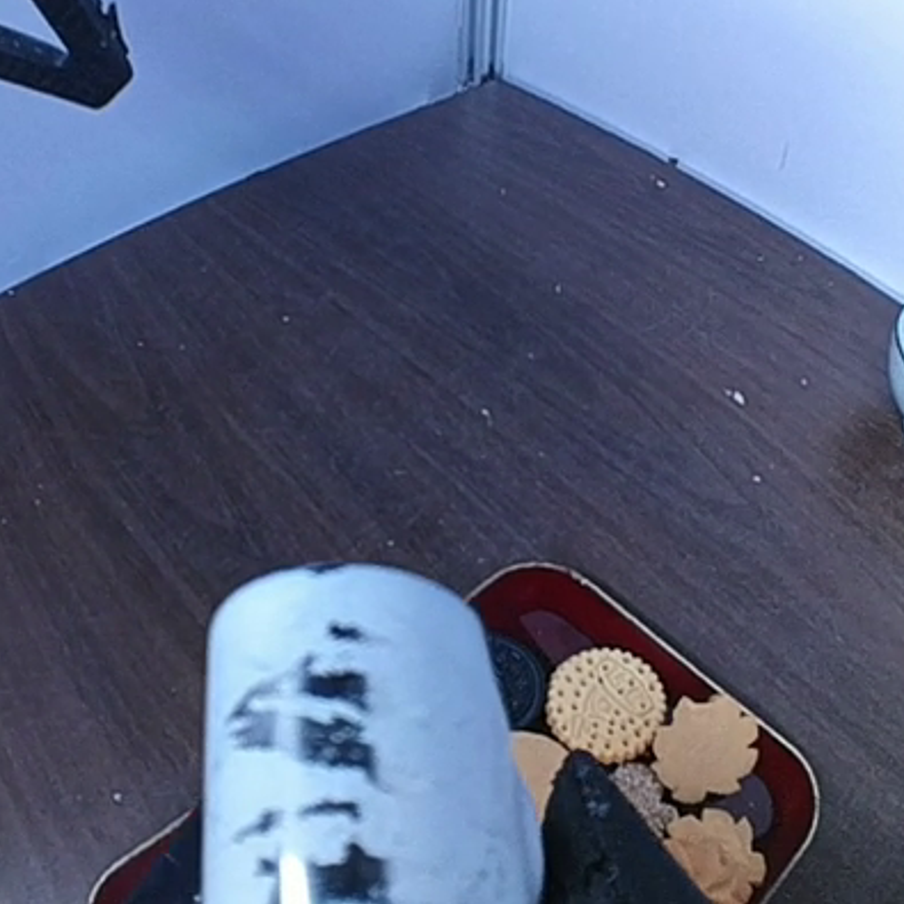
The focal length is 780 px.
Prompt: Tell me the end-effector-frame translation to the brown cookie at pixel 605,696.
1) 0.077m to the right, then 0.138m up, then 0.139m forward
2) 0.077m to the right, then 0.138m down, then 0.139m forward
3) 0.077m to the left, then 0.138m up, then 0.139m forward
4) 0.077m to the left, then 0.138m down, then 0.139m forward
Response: 2

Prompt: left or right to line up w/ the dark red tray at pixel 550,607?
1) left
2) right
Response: 2

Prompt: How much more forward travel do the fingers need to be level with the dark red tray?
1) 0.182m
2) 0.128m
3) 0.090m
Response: 1

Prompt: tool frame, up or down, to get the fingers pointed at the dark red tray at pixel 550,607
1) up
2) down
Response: 2

